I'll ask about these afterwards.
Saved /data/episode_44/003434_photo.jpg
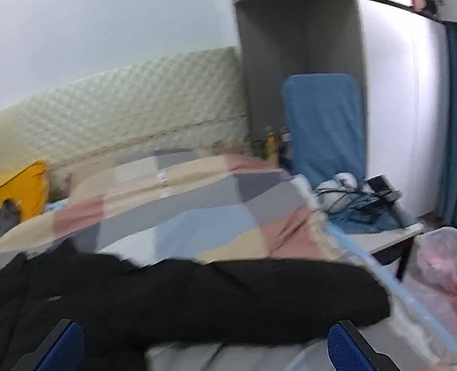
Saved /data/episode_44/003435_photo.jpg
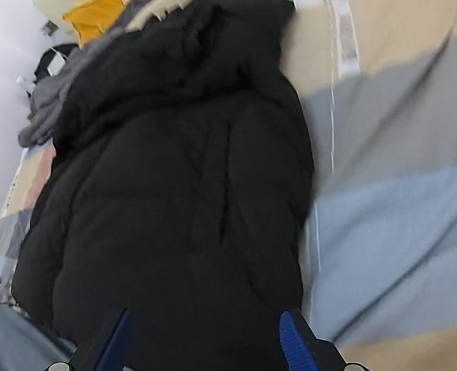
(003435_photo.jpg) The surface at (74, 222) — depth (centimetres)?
About 32.3 cm.
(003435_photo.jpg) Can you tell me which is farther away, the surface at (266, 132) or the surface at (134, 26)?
It's the surface at (134, 26).
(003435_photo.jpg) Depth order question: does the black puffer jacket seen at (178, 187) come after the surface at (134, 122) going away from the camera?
no
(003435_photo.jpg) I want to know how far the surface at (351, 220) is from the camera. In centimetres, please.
It's 21.8 cm away.
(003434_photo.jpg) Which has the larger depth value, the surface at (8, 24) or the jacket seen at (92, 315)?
The more distant is the surface at (8, 24).
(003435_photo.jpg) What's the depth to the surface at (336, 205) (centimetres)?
Maybe 23.0 cm.
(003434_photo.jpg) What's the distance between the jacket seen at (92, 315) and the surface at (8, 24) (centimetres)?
About 144.3 cm apart.
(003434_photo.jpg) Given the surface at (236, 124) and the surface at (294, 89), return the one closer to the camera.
The surface at (294, 89) sits closer.
